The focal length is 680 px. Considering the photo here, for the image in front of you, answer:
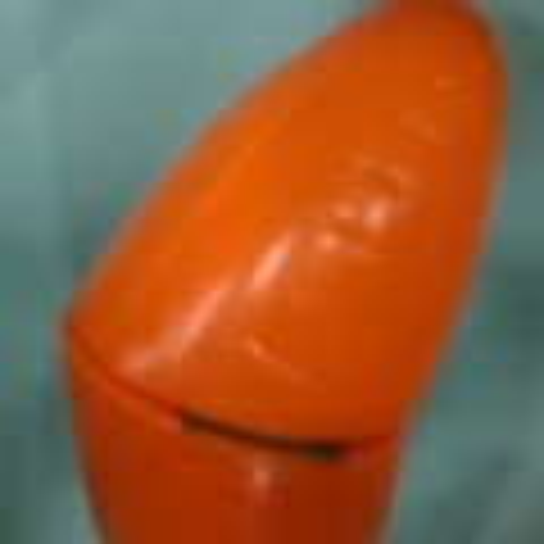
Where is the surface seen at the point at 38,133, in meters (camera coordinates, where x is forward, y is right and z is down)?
(0.089, -0.033, -0.020)

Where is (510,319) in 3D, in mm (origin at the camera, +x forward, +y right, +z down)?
(99, 31, 4)

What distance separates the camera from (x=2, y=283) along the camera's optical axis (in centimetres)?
9.3

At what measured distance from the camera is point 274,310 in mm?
58

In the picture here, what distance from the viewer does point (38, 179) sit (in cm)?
9.0

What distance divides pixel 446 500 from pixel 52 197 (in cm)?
7.0

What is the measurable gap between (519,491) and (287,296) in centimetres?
6.0

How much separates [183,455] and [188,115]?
0.05 meters

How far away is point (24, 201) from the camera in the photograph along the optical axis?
91 millimetres

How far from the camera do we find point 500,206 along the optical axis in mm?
96

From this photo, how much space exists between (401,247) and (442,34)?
20mm

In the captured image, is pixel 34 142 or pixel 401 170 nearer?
pixel 401 170

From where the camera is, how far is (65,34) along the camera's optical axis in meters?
0.09

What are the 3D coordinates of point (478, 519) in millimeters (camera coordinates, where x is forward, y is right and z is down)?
(100, 26, 32)

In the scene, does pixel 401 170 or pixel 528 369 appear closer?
pixel 401 170

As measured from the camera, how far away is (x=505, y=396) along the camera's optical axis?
0.327 ft

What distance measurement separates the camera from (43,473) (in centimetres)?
9.7

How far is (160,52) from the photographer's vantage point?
0.09 metres

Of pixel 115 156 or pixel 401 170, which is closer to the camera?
pixel 401 170

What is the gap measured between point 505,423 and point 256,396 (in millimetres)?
54
